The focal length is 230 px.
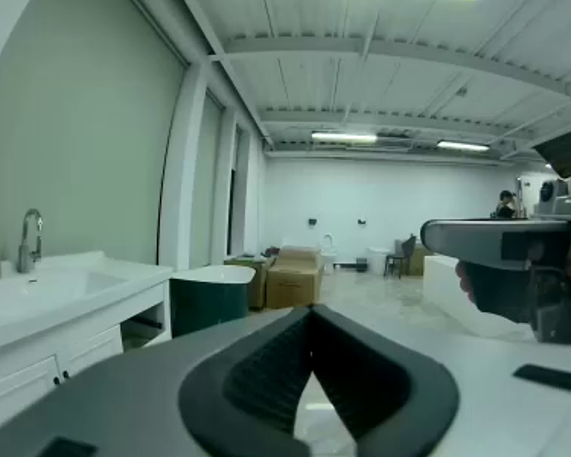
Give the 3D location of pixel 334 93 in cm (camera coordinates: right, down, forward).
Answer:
(67.9, -190.9, 285.9)

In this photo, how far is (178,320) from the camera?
5.047ft

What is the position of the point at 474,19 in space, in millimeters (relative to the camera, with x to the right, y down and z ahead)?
(1677, -1806, 1120)

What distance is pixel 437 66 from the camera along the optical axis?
1.709 m

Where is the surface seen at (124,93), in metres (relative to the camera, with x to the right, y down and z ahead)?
(-1.143, -0.875, 1.255)

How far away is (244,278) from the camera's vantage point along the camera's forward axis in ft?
6.789

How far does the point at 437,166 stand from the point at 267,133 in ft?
13.124

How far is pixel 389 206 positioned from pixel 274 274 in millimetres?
3372

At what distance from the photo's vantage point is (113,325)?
2.351 feet

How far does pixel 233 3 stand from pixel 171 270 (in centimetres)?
214.5

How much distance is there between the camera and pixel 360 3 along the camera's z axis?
129.9 centimetres

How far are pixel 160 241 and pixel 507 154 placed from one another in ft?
22.042

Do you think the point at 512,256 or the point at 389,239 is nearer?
the point at 512,256

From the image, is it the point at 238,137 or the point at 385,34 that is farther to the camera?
the point at 238,137

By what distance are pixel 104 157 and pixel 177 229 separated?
85.9 centimetres

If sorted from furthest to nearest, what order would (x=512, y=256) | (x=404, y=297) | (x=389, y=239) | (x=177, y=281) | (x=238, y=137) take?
(x=389, y=239) > (x=238, y=137) > (x=404, y=297) > (x=177, y=281) > (x=512, y=256)

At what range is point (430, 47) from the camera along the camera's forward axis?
5.337 ft

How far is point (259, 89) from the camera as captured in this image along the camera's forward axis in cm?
286.9

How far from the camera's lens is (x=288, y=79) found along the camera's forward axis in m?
2.605

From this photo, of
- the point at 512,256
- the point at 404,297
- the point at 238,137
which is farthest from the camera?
the point at 238,137

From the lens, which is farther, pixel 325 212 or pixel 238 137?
pixel 325 212

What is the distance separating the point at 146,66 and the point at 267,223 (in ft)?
12.758

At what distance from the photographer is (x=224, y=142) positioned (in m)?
2.926
